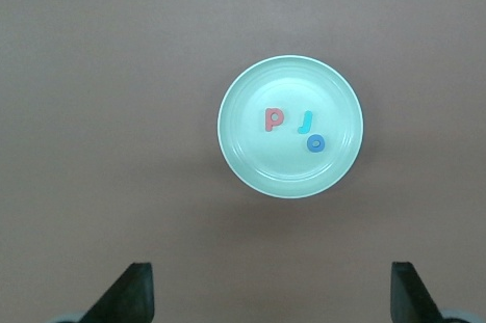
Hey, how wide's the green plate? 19.7cm
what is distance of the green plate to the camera 56.5cm
